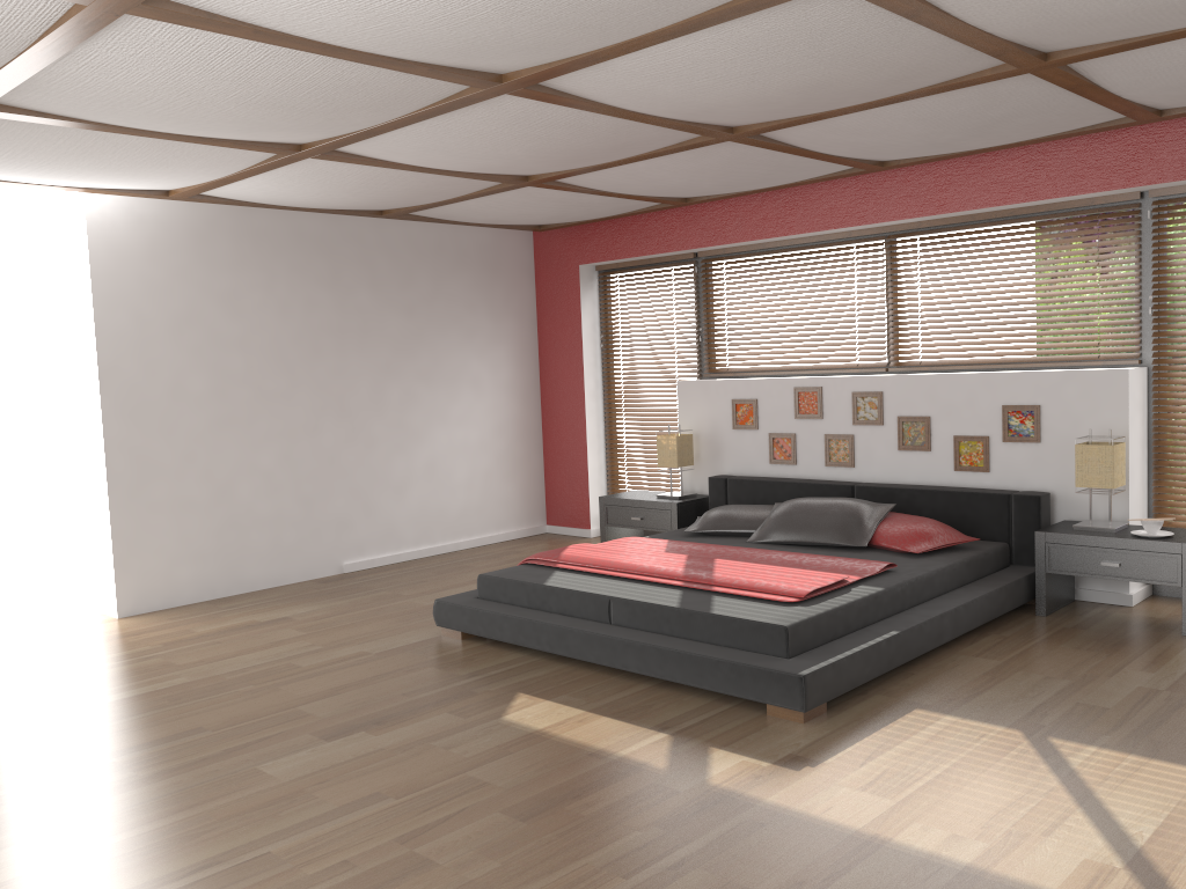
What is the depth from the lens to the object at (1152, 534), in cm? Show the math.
Opposite edges: (1130, 533), (1174, 533)
Actual span across the line of sight ≈ 20.5 cm
Span in pixels = 1174 − 1130 = 44 px
Focal length ≈ 1030 px
Distance = focal length × actual span ÷ span in pixels = 1030 × 20.5 ÷ 44 = 479.9 cm
